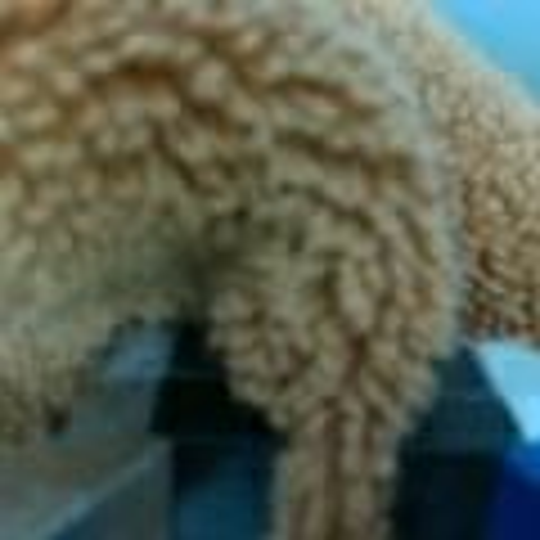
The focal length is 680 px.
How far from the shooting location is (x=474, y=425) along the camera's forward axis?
5.7 centimetres
